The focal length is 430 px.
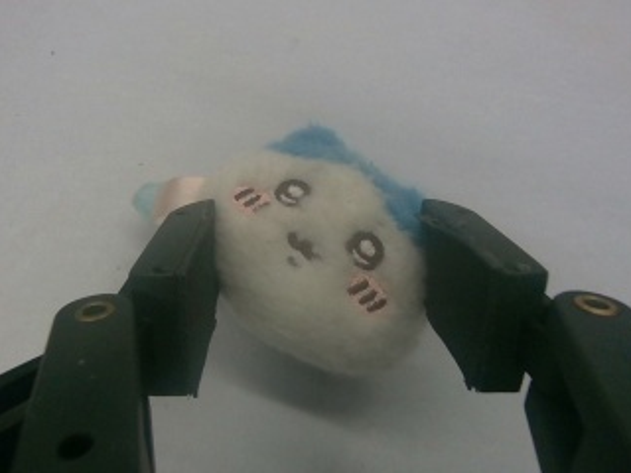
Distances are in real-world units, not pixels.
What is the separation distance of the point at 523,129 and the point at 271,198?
12.0 cm

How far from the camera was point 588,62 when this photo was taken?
18.5 centimetres

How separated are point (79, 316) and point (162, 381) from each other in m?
0.02

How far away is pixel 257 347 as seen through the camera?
128 millimetres

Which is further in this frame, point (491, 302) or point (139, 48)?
point (139, 48)

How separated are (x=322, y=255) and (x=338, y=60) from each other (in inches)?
4.48

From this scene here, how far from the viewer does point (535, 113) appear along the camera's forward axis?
0.17m

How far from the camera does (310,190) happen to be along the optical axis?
0.10m

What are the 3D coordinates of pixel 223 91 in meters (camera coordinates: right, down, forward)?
(-0.036, -0.057, 0.165)

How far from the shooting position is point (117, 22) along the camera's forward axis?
0.18 meters

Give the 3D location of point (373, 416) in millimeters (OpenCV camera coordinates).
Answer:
(16, 51, 123)

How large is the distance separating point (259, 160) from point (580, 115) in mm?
141

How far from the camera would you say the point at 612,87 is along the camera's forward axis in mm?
180

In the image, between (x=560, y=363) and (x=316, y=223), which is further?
(x=316, y=223)

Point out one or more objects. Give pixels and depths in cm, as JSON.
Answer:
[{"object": "small plush toy", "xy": [318, 269], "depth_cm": 9.1}]

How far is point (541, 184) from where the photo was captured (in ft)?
0.53

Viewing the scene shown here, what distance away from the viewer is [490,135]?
0.546 feet

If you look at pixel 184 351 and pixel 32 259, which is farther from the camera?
pixel 32 259
